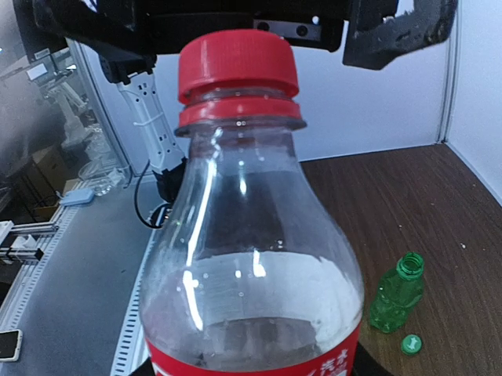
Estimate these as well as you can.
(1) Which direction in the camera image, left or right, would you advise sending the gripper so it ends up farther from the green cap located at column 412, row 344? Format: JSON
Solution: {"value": "left"}
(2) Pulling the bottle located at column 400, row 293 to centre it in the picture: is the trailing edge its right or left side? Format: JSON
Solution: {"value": "right"}
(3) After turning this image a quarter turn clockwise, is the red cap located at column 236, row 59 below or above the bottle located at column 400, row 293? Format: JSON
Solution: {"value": "above"}
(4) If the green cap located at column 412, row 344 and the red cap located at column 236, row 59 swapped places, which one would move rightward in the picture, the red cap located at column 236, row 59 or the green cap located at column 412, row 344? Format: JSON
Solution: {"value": "the red cap"}
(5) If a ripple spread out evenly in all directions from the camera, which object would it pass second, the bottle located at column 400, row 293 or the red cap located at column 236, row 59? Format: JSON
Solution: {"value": "the bottle"}
